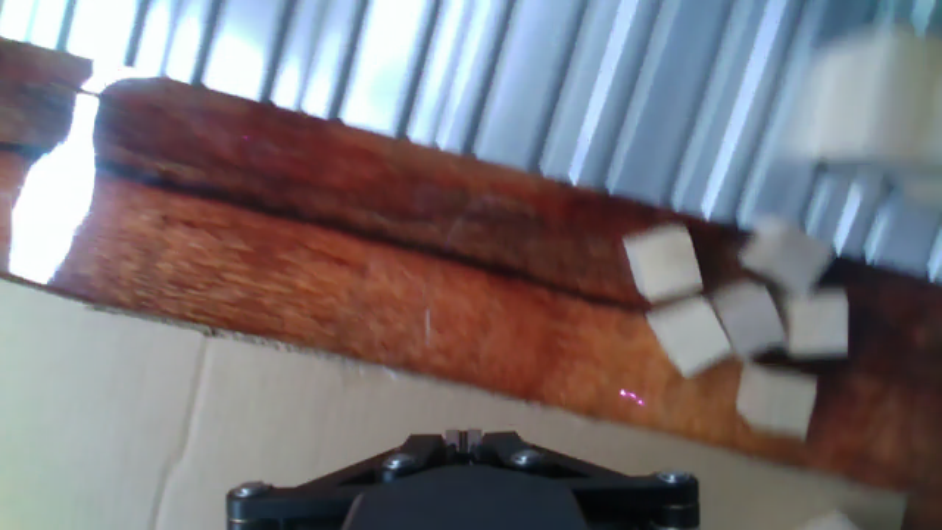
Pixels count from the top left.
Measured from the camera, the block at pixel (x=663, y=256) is 36.3 centimetres away.
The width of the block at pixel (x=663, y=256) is 3.5 centimetres.
